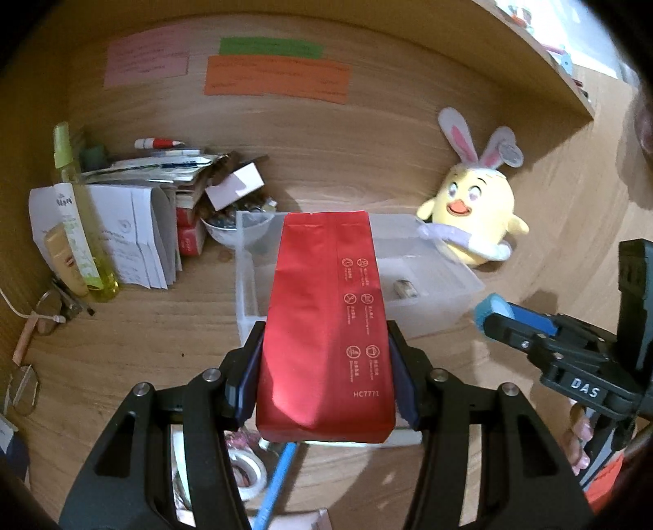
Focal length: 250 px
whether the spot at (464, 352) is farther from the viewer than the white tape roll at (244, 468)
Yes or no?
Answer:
Yes
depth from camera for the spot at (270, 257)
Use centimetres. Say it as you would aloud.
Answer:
Thirty-three centimetres
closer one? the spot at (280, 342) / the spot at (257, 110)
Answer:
The spot at (280, 342)
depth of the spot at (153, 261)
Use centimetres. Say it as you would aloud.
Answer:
Twenty-three centimetres
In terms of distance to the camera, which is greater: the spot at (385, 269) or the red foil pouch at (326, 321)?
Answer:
The spot at (385, 269)
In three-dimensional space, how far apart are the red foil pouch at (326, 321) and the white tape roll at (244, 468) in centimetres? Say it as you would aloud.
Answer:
Thirteen centimetres
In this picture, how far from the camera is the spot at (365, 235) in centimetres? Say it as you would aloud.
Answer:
Fourteen centimetres
